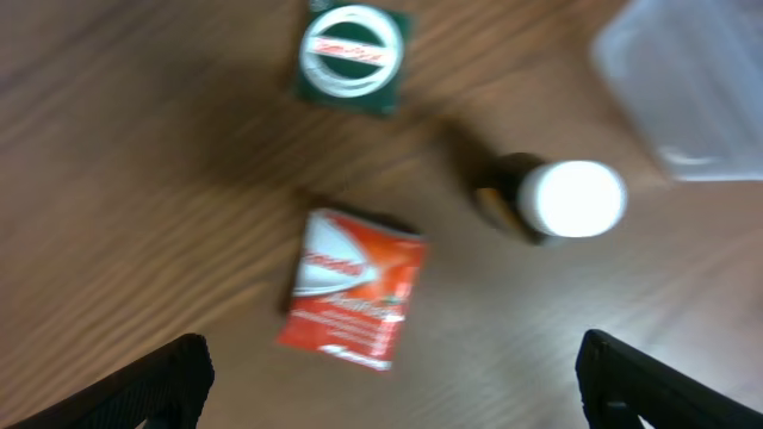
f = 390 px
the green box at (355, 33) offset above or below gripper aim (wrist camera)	68 millimetres up.
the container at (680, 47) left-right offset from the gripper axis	136 millimetres right.
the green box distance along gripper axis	190 millimetres.
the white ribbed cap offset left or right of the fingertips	73 millimetres right.
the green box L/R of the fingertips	Left.
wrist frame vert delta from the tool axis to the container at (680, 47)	64 millimetres up.
